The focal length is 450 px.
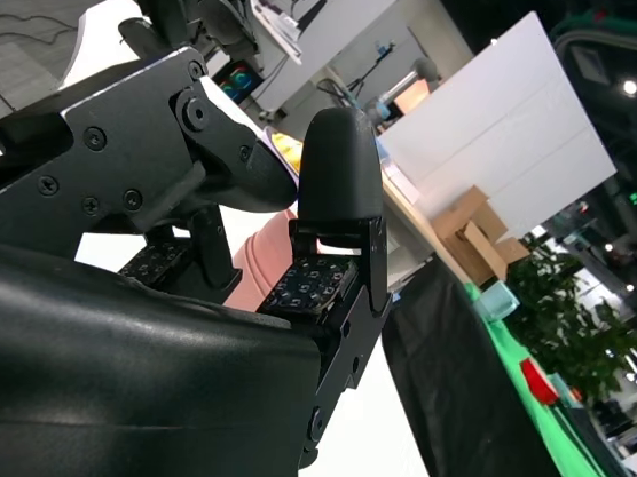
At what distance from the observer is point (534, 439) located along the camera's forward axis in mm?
825

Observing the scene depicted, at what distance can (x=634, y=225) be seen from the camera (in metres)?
4.385

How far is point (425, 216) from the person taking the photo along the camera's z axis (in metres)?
2.365

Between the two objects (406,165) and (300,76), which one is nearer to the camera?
(406,165)

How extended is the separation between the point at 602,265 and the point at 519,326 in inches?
57.30

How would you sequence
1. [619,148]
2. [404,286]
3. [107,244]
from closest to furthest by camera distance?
1. [107,244]
2. [404,286]
3. [619,148]

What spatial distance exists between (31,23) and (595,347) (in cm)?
403.0

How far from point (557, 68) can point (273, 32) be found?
1350mm

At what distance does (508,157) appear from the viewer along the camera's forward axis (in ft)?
7.474

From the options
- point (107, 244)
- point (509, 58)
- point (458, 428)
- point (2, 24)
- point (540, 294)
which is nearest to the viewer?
point (107, 244)

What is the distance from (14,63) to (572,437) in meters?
1.918

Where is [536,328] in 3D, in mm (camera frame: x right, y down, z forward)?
(1789, 744, 3644)

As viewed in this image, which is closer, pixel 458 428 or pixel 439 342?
pixel 458 428

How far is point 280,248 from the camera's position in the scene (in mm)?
368

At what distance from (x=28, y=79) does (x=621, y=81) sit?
4.123 meters

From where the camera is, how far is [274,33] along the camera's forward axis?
1.974 m

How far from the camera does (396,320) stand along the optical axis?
120.2 centimetres

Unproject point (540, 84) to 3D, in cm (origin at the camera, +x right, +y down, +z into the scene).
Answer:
(106.9, -74.6, 214.1)

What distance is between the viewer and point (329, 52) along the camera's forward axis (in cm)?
294.6

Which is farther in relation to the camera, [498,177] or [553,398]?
[498,177]

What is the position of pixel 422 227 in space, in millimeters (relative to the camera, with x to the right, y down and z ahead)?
(464, -51, 2017)

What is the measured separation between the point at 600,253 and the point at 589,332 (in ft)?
4.530

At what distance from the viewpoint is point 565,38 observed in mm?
3536
